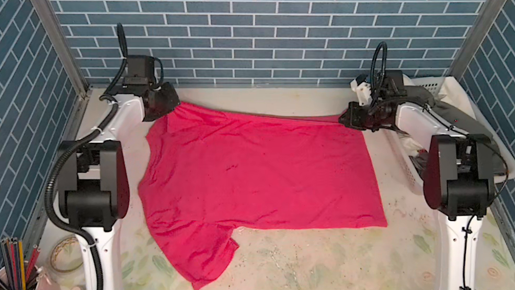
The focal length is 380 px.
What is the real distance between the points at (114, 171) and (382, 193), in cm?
70.0
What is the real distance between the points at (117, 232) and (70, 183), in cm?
11.3
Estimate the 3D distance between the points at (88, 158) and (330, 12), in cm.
74.9
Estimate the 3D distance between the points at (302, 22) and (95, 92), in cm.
68.6
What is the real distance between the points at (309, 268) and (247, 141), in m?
0.380
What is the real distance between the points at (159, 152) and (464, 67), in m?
0.955
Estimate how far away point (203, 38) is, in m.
1.131
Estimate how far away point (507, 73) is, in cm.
99.4
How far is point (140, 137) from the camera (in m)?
1.102
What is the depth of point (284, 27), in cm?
110.1
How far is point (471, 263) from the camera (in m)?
0.649
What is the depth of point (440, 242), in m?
0.661
